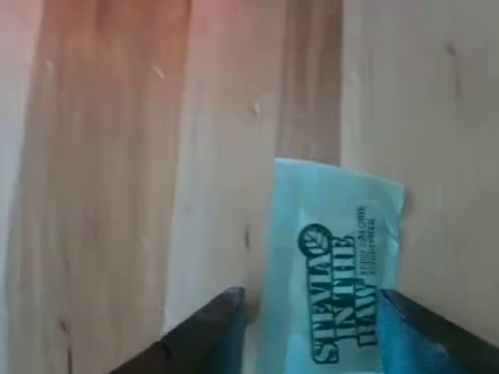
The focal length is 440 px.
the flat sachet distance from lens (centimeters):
11
